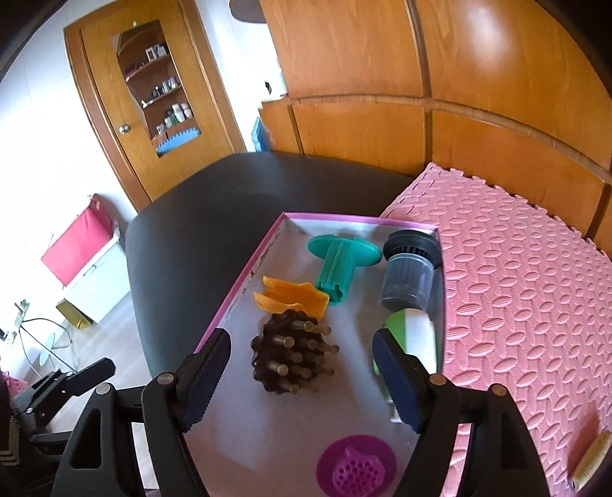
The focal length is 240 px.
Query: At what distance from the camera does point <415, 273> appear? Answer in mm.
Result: 170
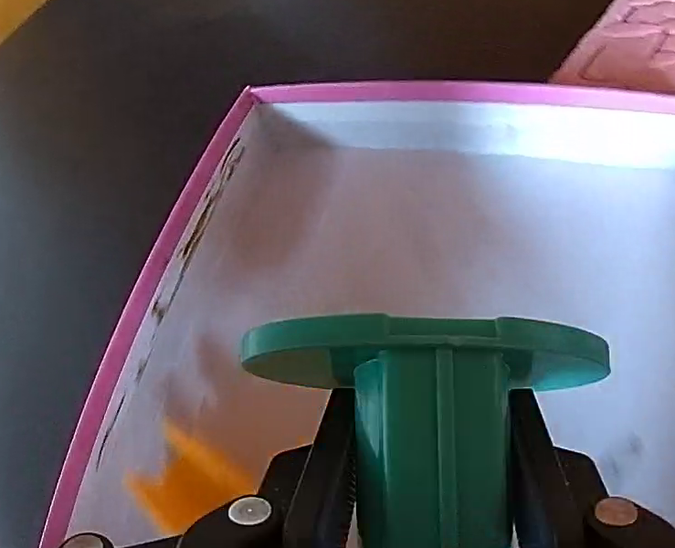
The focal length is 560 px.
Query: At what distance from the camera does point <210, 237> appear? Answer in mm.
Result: 197
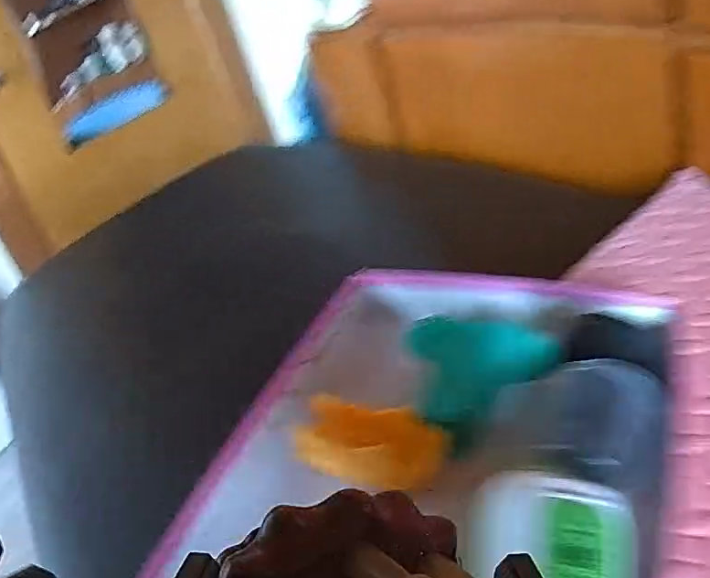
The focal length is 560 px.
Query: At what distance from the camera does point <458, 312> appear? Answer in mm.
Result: 314
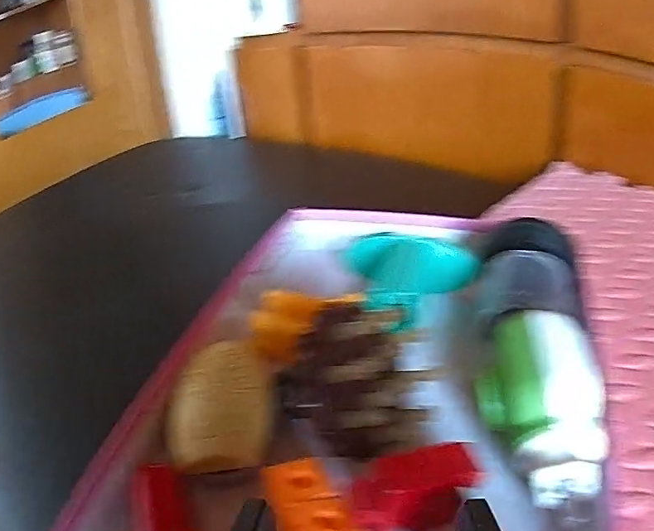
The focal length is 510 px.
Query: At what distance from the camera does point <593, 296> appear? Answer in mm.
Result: 289
